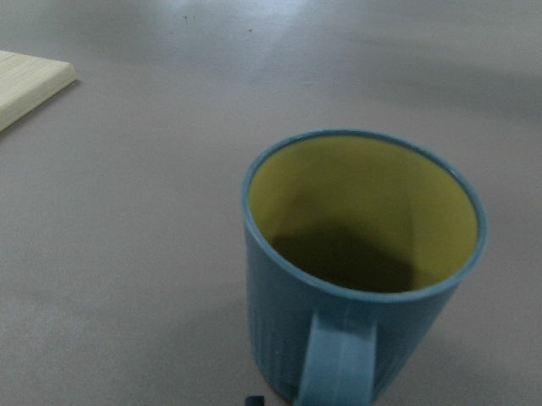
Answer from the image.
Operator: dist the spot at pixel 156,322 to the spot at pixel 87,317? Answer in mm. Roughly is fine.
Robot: around 36 millimeters
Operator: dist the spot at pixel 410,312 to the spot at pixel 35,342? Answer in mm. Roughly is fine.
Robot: around 178 millimeters
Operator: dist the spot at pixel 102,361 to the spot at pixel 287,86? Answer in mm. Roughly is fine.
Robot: around 295 millimeters
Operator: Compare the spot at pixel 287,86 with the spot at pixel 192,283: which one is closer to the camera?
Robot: the spot at pixel 192,283
